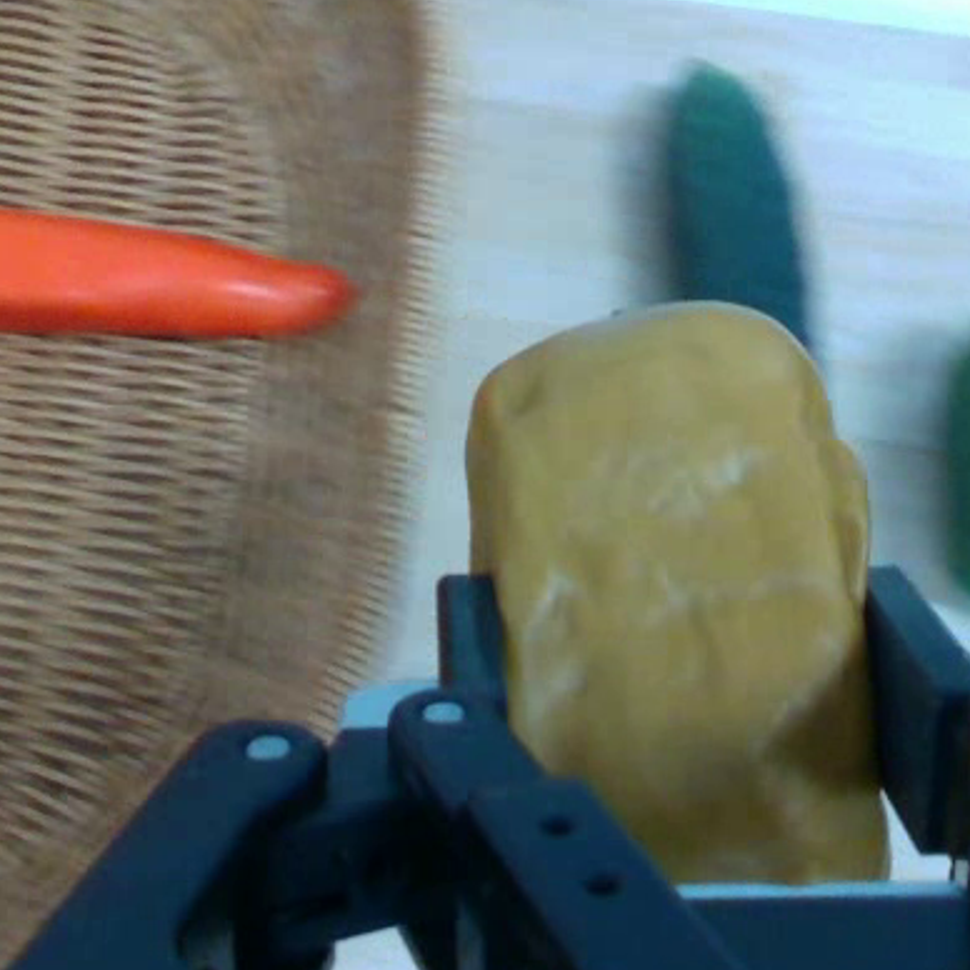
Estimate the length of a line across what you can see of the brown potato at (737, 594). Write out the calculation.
True span ≈ 4.4 cm
Endpoints: (501, 610), (865, 586)
Apparent span = sqrt((865 - 501)^2 + (610 - 586)^2) = 365 px
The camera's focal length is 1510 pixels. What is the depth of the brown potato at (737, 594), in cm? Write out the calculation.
Distance from the camera = focal length * true span / apparent span = 1510 * 4.4 / 365 = 18.2 cm
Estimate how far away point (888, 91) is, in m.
0.47
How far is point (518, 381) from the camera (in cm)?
19.8
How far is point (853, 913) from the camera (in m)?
0.11
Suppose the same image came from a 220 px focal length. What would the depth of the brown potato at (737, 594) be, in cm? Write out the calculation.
Distance from the camera = focal length * true span / apparent span = 220 * 4.4 / 365 = 2.7 cm
